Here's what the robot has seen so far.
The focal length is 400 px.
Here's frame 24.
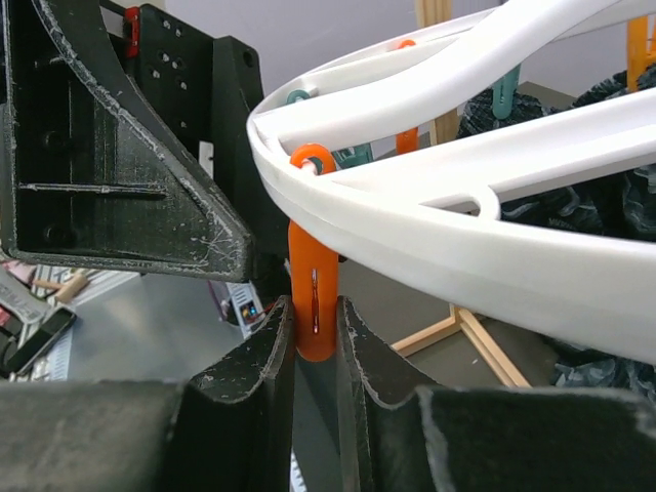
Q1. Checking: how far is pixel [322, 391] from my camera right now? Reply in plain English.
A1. It's 57.8 cm away.

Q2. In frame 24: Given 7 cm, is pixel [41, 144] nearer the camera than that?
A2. No.

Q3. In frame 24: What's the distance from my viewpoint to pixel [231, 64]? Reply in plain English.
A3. 18.4 cm.

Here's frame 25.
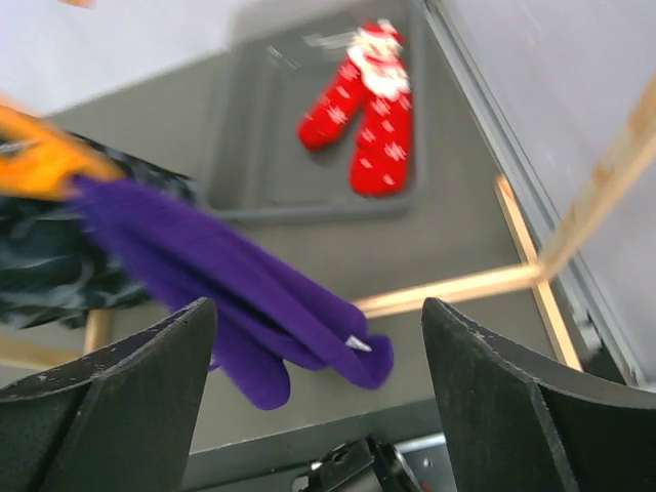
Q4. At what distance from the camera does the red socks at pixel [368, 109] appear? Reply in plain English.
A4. It's about 61.7 cm away.

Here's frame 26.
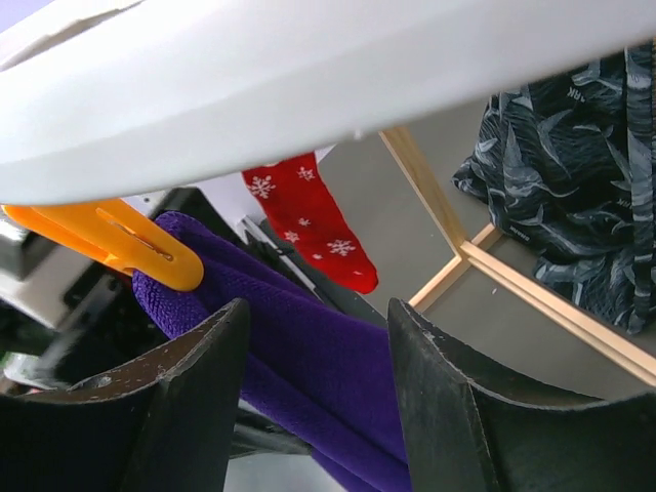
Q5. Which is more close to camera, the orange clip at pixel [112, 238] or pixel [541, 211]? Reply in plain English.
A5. That would be the orange clip at pixel [112, 238].

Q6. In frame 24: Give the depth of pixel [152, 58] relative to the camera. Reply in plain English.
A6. The camera is 16.3 cm from pixel [152, 58].

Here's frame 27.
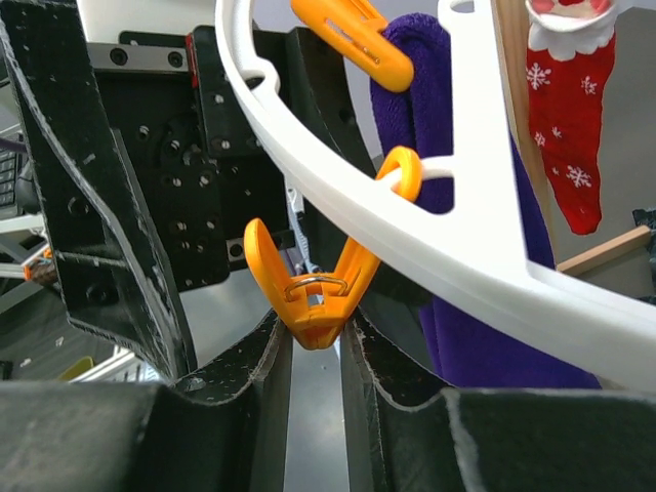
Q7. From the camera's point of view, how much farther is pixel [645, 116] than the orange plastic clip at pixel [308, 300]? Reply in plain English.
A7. 52.1 cm behind.

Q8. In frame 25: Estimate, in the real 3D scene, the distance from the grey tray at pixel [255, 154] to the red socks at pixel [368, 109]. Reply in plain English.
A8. My estimate is 19.4 cm.

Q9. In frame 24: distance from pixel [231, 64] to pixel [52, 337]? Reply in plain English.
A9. Somewhere around 87.1 cm.

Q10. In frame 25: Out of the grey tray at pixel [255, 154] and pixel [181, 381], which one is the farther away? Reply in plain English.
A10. The grey tray at pixel [255, 154] is the farther one.

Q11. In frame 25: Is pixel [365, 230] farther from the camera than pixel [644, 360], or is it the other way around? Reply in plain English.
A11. The farther one is pixel [365, 230].

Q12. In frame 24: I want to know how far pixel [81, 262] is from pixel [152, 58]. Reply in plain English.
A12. I get 9.2 cm.

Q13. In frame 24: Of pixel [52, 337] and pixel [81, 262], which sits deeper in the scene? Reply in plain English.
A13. Pixel [52, 337] is deeper.

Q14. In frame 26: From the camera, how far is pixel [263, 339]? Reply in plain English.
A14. 14.9 cm, roughly.

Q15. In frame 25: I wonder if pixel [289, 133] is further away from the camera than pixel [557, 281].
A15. Yes.

